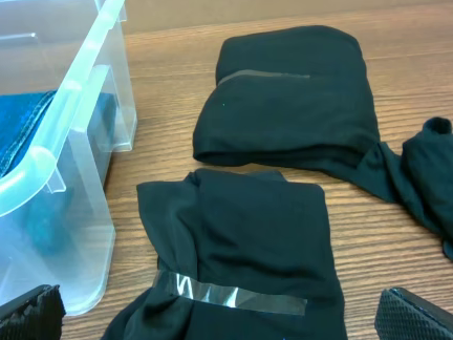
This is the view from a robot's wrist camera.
### distance from camera to the container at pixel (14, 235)?
15.9 cm

### Left of the end effector or right of it, where's the container?
left

